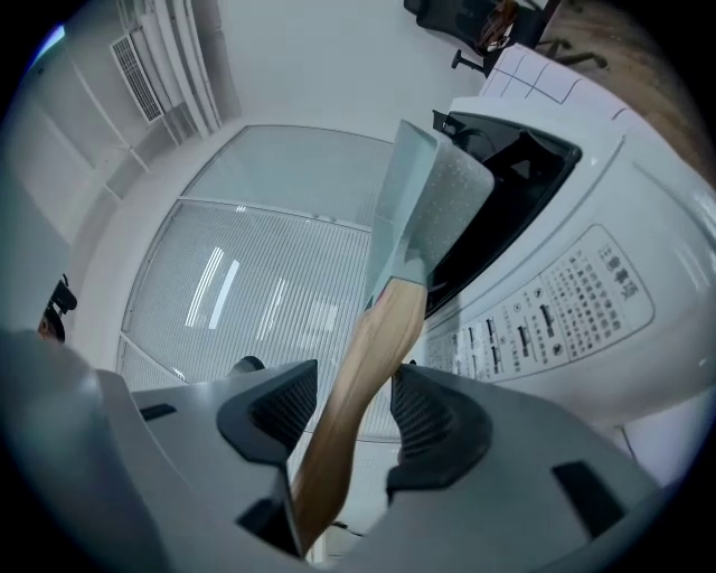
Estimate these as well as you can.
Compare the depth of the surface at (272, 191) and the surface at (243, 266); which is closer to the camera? surface at (243, 266)
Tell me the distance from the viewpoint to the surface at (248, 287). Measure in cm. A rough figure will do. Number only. 78
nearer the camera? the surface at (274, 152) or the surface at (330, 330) surface at (330, 330)
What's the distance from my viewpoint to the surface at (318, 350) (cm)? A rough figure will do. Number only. 74
